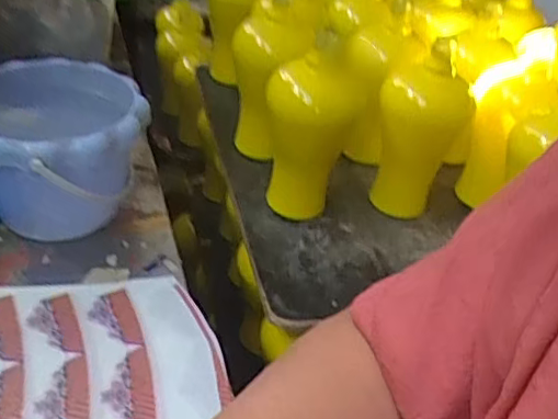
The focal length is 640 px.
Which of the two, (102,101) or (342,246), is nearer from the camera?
(102,101)

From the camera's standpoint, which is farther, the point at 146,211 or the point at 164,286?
the point at 146,211

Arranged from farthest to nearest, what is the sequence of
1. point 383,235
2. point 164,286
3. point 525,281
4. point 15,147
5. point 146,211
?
point 383,235
point 146,211
point 164,286
point 15,147
point 525,281

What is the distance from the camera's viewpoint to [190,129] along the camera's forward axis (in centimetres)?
122.4

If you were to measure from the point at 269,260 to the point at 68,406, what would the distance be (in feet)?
0.993

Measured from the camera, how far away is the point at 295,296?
0.644 meters

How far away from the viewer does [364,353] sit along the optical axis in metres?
0.313

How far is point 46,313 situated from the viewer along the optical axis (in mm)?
481

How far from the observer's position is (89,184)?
1.633 feet

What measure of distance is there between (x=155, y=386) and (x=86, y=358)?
56 millimetres

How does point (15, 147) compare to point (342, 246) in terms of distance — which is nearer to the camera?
point (15, 147)

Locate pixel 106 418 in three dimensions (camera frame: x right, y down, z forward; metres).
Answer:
(-0.112, 0.136, 0.414)

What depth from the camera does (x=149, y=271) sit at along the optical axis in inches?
21.15

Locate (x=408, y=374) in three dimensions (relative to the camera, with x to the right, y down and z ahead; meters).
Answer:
(0.059, 0.075, 0.294)

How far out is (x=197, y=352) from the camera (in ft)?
1.553

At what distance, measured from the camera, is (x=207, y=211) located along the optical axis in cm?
122.3

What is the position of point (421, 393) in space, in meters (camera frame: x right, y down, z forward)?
(0.064, 0.083, 0.292)

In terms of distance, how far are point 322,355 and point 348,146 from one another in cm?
52.2

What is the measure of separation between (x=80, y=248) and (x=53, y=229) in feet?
0.095

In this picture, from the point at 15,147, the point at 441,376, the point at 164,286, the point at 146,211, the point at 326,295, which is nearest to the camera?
the point at 441,376

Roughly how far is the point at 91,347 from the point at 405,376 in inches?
10.10

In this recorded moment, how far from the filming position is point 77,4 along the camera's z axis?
0.665m

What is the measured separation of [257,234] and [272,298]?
10.0 cm
